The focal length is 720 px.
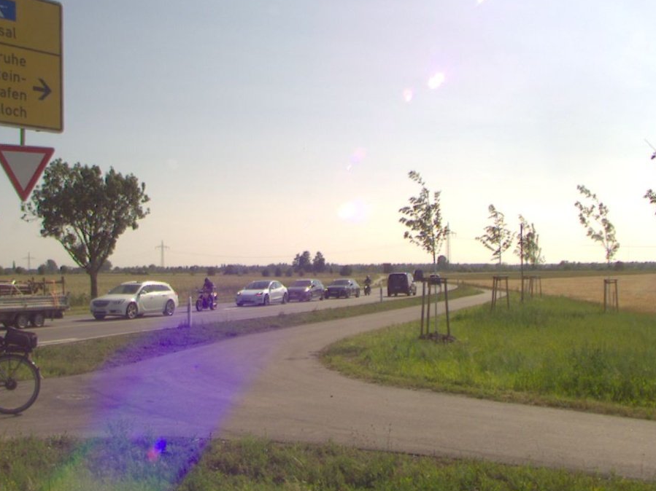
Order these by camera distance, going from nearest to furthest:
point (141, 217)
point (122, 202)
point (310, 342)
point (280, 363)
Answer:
1. point (280, 363)
2. point (310, 342)
3. point (122, 202)
4. point (141, 217)

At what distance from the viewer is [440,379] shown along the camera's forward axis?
507 inches

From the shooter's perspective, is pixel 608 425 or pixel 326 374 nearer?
pixel 608 425

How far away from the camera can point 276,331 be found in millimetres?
23720

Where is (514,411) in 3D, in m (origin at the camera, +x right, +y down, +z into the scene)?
(2.58, 2.25, 10.31)

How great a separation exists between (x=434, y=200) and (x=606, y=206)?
61.7ft

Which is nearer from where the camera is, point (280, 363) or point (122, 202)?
point (280, 363)

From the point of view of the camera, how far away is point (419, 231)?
2167cm

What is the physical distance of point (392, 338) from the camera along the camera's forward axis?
2059 cm

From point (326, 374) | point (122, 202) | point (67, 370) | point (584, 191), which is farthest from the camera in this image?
point (122, 202)

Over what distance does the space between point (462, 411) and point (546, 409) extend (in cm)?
148

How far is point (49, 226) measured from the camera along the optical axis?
49463mm

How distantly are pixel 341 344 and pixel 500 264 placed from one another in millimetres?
16383

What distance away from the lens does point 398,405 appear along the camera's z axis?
10502 mm

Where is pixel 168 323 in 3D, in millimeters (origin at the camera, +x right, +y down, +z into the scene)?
(-5851, 2726, 25558)

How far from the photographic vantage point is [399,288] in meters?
57.1

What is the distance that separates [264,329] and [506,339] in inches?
313

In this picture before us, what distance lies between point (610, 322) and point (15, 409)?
27418 mm

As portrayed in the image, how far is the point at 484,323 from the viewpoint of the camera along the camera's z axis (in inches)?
1072

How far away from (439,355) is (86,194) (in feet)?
119

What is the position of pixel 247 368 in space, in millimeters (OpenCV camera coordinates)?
(-1604, 2367, 14046)

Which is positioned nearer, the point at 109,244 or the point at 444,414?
the point at 444,414

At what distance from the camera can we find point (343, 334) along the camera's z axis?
23413mm
